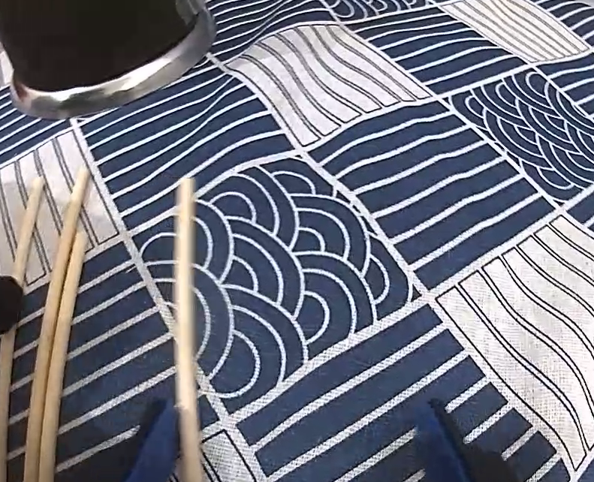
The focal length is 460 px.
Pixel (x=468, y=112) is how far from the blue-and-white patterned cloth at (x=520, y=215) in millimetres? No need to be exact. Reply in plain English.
Looks like 58 mm.
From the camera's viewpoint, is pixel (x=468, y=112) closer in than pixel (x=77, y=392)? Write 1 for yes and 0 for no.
0
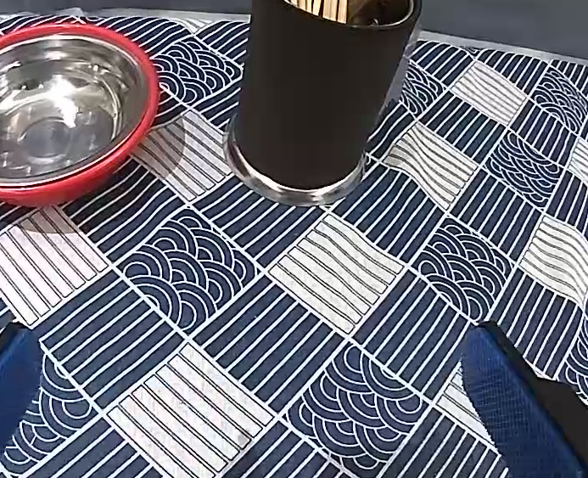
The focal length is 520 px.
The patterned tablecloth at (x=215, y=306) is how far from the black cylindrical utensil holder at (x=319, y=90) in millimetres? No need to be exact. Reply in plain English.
Looks like 156 mm.
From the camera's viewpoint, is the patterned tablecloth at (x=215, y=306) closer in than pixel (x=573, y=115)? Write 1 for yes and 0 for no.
1
